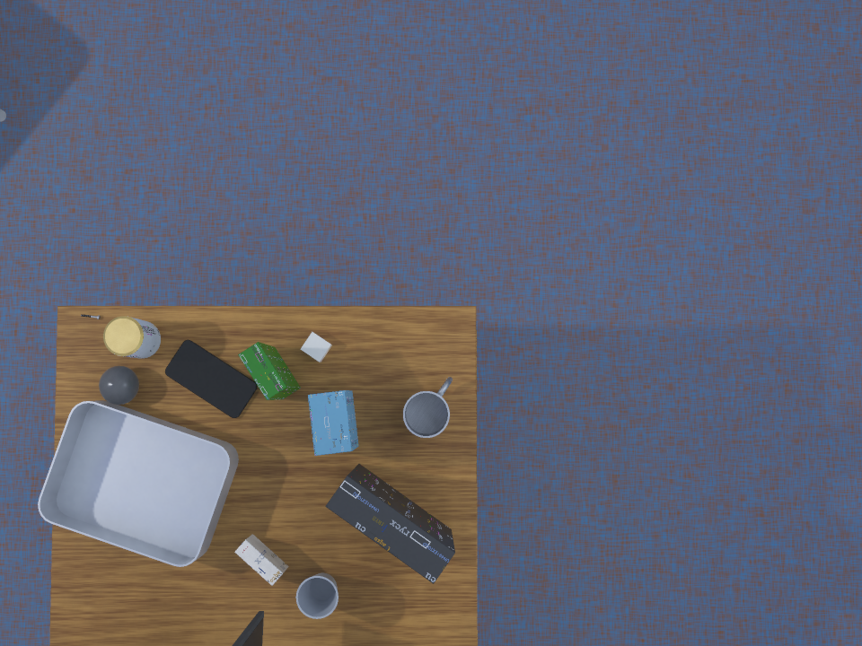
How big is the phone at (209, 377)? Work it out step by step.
Real size ≈ 15.1 cm
Edges: (175, 355), (247, 402)
Size in pixels = √((247 - 175)² + (402 - 355)²) = 86 px
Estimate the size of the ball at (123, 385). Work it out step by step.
Real size ≈ 6.4 cm
Edges: (99, 385), (138, 385)
Size in pixels = 138 - 99 = 39 px
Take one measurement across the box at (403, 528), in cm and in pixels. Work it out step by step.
Real size ≈ 19.4 cm
Edges: (341, 484), (449, 561)
Size in pixels = √((449 - 341)² + (561 - 484)²) = 133 px
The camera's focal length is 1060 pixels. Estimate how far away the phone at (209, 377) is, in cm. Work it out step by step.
Depth = focal length · real size / size in pixels = 1060 · 15.1 / 86 = 186.1 cm
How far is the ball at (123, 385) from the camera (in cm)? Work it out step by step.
Depth = focal length · real size / size in pixels = 1060 · 6.4 / 39 = 173.9 cm
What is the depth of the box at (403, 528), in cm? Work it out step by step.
Depth = focal length · real size / size in pixels = 1060 · 19.4 / 133 = 154.6 cm
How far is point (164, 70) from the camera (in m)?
2.595
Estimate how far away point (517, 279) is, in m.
2.563
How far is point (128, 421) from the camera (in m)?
1.849
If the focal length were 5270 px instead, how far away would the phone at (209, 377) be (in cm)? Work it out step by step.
Depth = focal length · real size / size in pixels = 5270 · 15.1 / 86 = 925.3 cm
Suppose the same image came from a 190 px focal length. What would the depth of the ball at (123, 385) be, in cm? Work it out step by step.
Depth = focal length · real size / size in pixels = 190 · 6.4 / 39 = 31.2 cm
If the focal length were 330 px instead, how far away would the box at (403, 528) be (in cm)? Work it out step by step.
Depth = focal length · real size / size in pixels = 330 · 19.4 / 133 = 48.1 cm
